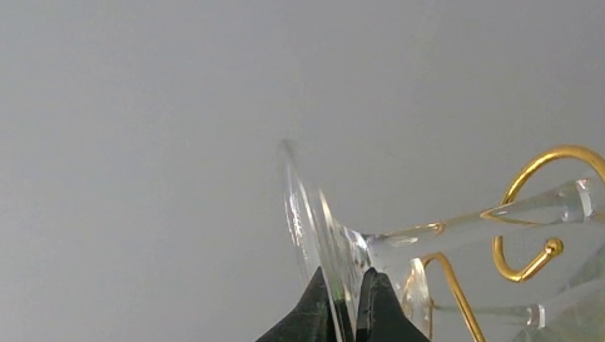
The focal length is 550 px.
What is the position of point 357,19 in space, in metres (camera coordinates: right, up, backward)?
(0.036, 0.095, -0.350)

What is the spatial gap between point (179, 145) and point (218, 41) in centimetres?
8.9

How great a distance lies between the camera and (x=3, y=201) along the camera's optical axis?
43.2 centimetres

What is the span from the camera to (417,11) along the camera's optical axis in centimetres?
34.9

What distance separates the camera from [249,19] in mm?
347

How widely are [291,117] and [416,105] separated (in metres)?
0.092

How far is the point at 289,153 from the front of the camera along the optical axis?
0.414m

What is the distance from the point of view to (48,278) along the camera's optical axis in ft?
1.626

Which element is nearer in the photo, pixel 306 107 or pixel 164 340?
pixel 306 107

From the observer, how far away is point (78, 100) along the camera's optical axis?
0.382m

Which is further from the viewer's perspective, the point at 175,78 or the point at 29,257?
the point at 29,257

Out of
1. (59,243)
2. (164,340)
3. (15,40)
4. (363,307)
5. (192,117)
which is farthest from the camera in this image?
(164,340)

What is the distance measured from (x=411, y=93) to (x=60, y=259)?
1.053 ft

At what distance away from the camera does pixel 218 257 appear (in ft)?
1.617

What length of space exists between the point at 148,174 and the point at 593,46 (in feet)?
1.120

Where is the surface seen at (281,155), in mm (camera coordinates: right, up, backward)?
(-14, 11, -415)

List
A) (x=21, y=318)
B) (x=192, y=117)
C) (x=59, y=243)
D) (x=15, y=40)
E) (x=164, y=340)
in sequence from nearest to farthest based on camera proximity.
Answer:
(x=15, y=40), (x=192, y=117), (x=59, y=243), (x=21, y=318), (x=164, y=340)

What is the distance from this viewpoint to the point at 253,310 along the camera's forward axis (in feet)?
1.809

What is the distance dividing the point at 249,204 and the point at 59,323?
237 millimetres

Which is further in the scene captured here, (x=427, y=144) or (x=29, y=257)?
(x=29, y=257)

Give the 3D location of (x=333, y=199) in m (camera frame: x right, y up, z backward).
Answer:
(0.027, -0.025, -0.458)

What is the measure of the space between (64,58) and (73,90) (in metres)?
0.023

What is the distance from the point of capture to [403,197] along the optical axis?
1.522 feet
